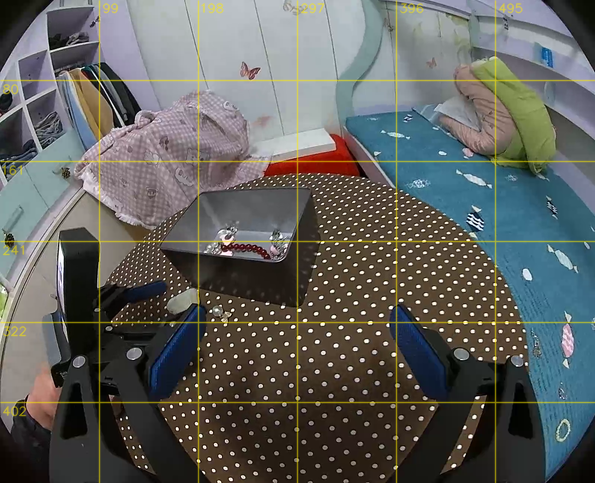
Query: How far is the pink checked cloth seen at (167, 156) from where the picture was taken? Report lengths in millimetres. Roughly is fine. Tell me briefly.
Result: The depth is 696 millimetres.
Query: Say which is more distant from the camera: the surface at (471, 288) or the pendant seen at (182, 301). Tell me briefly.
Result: The pendant seen at (182, 301) is further.
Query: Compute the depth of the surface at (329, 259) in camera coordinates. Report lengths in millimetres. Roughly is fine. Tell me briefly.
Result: Looks like 241 millimetres.
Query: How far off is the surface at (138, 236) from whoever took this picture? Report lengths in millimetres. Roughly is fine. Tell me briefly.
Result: The surface at (138, 236) sits about 960 millimetres away.
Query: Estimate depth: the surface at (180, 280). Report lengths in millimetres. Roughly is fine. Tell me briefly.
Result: About 261 millimetres from the camera.
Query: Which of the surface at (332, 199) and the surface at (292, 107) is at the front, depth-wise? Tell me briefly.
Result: The surface at (332, 199) is nearer the lens.
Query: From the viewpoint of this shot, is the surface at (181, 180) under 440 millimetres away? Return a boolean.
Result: False
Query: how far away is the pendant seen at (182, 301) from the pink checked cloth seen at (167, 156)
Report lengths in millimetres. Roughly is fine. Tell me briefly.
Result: Roughly 692 millimetres in a straight line.
